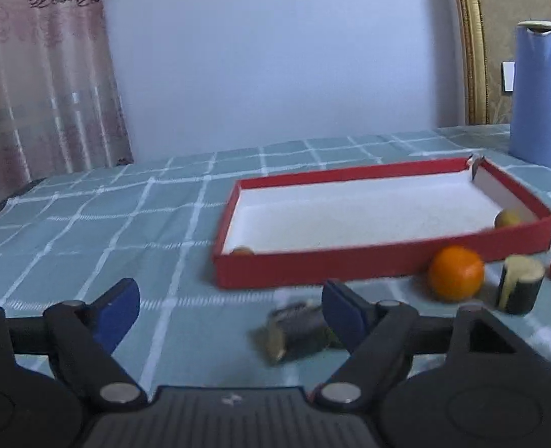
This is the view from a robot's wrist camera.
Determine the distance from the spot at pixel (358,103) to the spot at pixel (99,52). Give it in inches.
approx 37.4 in
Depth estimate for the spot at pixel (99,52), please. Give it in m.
About 1.188 m.
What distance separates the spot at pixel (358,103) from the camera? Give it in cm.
115.1 cm or so.
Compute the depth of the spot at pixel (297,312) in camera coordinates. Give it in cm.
Its depth is about 22.3 cm.
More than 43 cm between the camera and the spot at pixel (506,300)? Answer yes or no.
No
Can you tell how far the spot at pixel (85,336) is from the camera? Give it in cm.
Approximately 7.8 cm.
